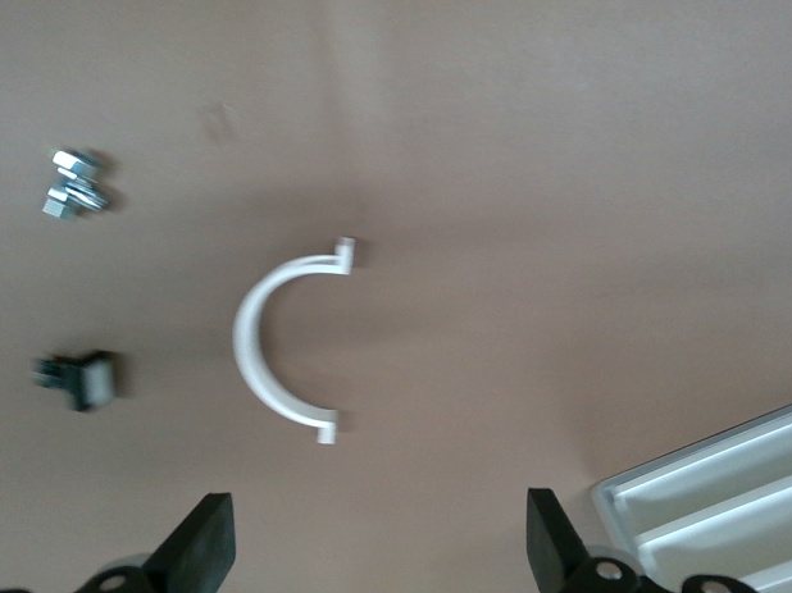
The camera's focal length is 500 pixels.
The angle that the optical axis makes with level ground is 72°.
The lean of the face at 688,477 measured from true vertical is 71°.
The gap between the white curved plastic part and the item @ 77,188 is 5.3 inches.
